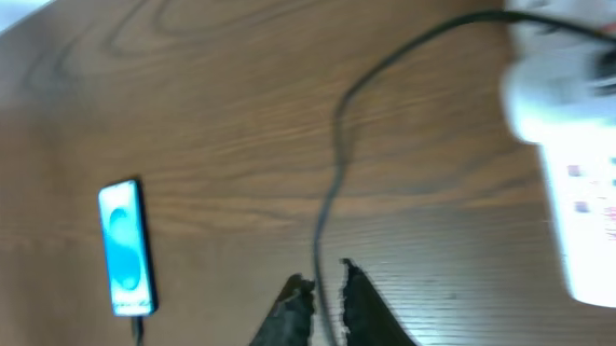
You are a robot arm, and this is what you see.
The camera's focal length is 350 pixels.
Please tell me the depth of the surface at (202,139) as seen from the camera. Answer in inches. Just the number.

14.8

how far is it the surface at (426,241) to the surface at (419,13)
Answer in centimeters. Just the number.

18.1

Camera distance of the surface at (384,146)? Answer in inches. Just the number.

11.3

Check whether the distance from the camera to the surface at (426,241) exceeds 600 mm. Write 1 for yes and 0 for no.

0

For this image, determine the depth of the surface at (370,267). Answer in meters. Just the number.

0.293

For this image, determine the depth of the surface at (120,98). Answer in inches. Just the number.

17.3

